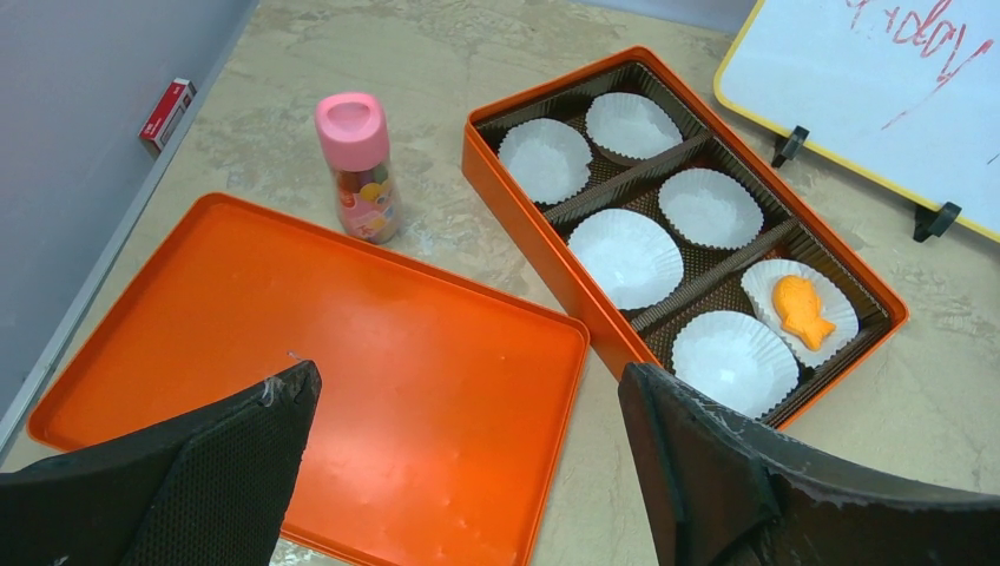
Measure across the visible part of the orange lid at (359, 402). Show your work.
True size ≈ 32.5 cm
Endpoints: (108, 311), (554, 474)
Size in pixels = √((554 - 108)² + (474 - 311)²) = 475 px
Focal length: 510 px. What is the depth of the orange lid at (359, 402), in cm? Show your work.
Depth = focal length · true size / size in pixels = 510 · 32.5 / 475 = 34.9 cm
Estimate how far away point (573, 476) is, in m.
0.345
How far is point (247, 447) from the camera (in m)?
0.106
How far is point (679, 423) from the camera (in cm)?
11.5
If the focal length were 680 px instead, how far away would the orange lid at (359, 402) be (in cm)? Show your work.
Depth = focal length · true size / size in pixels = 680 · 32.5 / 475 = 46.5 cm
